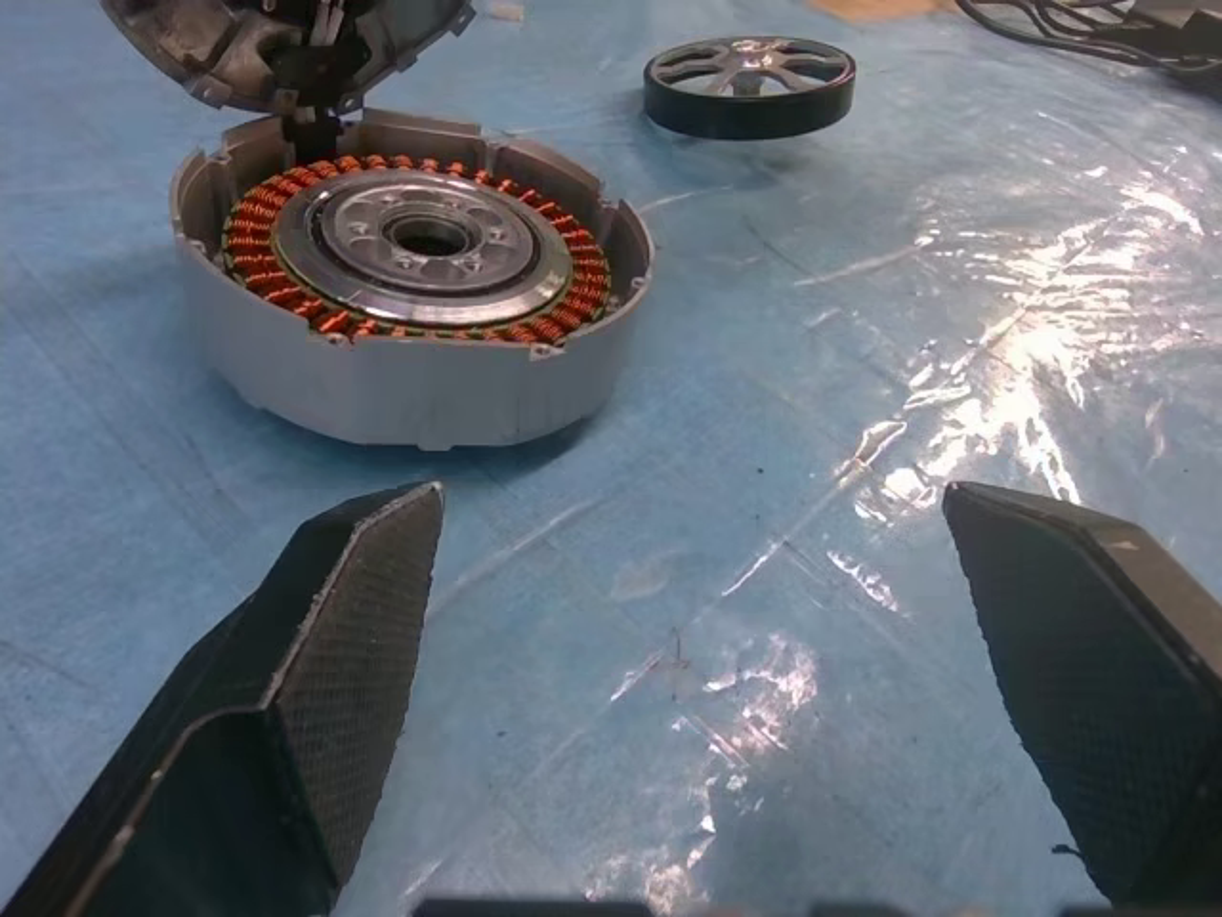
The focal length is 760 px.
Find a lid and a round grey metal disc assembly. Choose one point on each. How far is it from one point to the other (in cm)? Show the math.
Lid: at (256, 56), depth ≈ 14.5 cm
Round grey metal disc assembly: at (401, 247), depth ≈ 14.5 cm
Gap in the image plane ≈ 4.7 cm
Depth gap = 14.5 - 14.5 = 0.0 cm
Total distance = sqrt(gap in the image plane^2 + depth gap^2) = sqrt(4.7^2 + 0.0^2) = 4.7 cm
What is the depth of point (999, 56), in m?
0.477
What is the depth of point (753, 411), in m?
0.176
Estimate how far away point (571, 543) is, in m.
0.136
